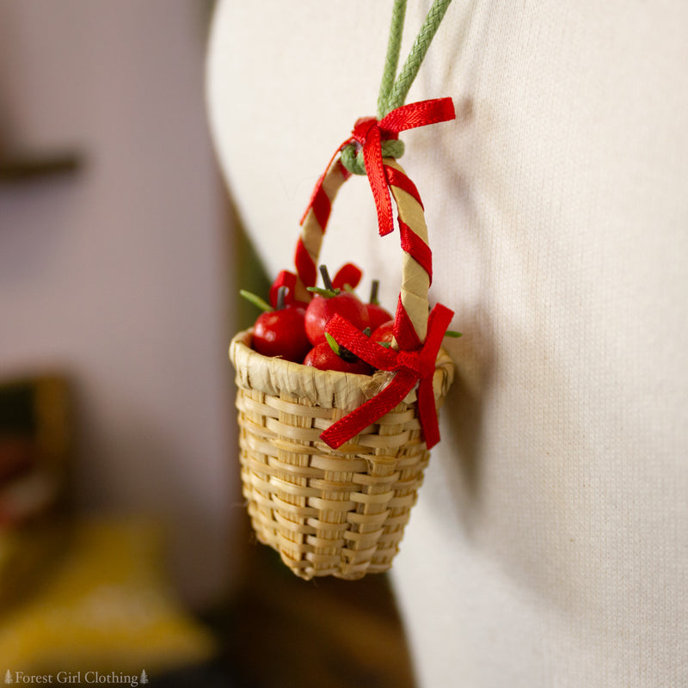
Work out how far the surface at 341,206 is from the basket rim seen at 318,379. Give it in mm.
Around 73 mm, point to point.
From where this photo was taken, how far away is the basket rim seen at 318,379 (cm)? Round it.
21 cm.
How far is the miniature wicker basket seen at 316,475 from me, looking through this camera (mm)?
Estimated at 224 mm.
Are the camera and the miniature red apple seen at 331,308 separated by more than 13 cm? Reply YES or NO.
YES
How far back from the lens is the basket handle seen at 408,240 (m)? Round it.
It's roughly 0.21 m from the lens.
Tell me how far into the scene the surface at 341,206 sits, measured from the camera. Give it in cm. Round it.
Roughly 27 cm from the viewpoint.
